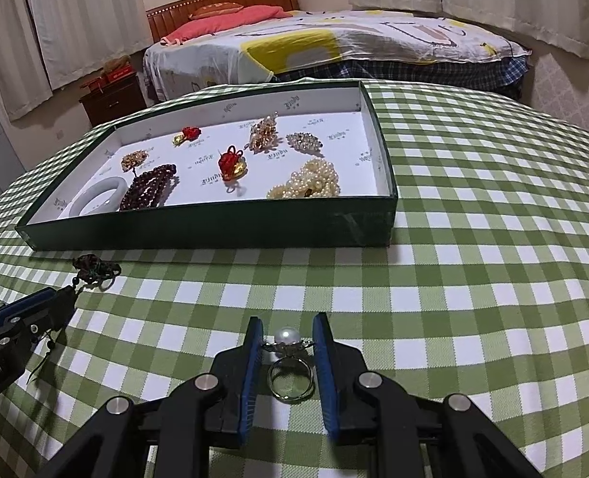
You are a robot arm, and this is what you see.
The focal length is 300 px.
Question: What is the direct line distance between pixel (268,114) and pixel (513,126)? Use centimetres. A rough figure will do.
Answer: 30

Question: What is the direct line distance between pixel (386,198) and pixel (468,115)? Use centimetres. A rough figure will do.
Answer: 26

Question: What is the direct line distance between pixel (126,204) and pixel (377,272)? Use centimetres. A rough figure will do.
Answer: 20

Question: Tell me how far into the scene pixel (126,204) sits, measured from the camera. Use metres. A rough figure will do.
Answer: 0.22

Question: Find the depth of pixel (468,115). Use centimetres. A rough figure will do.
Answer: 28

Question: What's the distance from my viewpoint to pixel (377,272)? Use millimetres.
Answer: 147

